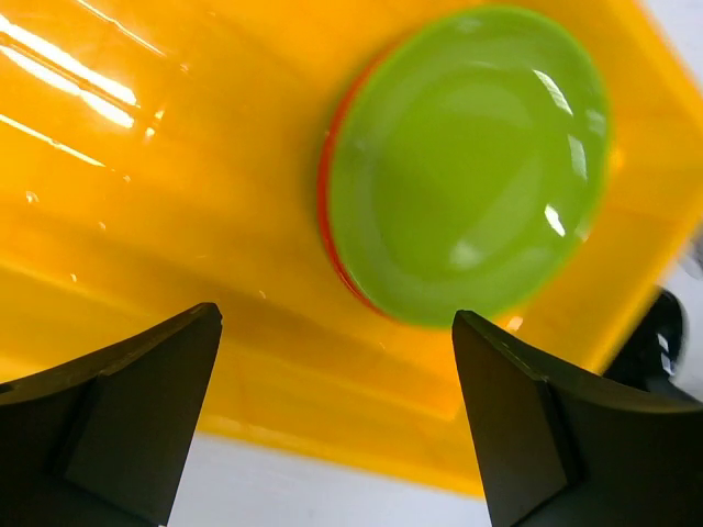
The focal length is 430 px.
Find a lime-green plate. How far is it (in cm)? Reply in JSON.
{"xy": [472, 165], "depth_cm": 22.1}
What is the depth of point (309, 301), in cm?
23.9
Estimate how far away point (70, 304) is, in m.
0.185
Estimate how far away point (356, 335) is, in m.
0.257
